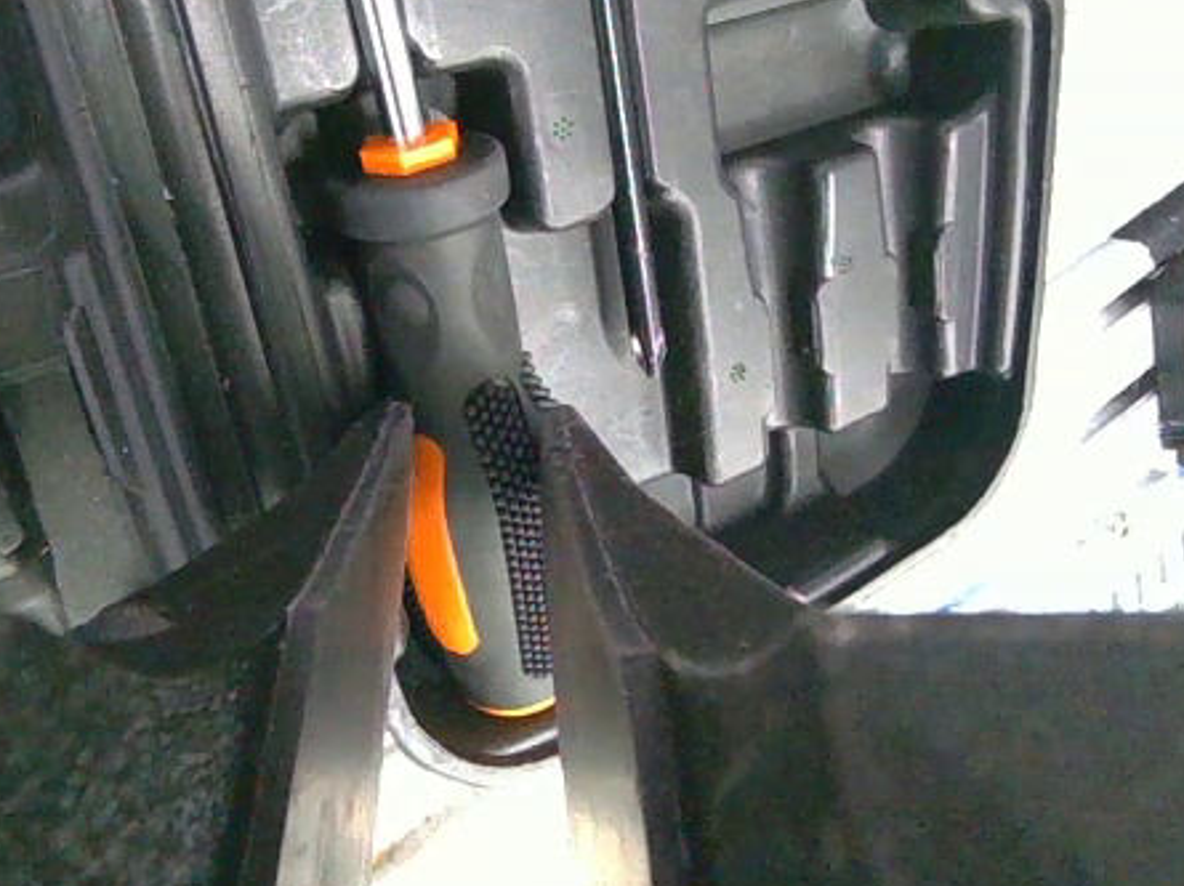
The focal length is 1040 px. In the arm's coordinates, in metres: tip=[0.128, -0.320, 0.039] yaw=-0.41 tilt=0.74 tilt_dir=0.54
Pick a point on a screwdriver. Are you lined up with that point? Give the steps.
Screwdriver: pixel (440, 259)
Spot straight below the gripper: (470, 428)
Offset right in the picture: about -0.005 m
Offset up in the picture: about 0.026 m
Picture right, in the arm's axes = (cos(yaw), sin(yaw)) = (cos(-0.41), sin(-0.41)) = (0.917, -0.399)
Picture up, in the arm's axes = (-sin(yaw), cos(yaw)) = (0.399, 0.917)
Move = offset right * picture right + offset up * picture up = -0.005 * (0.917, -0.399) + 0.026 * (0.399, 0.917) = (0.006, 0.026) m
Goal = tip + move = (0.128, -0.320) + (0.006, 0.026) = (0.134, -0.294) m
Length of the move = sqrt(0.006^2 + 0.026^2) = 0.027 m
Lined up (within 0.02 m)? 0.027 >= 0.02, so no
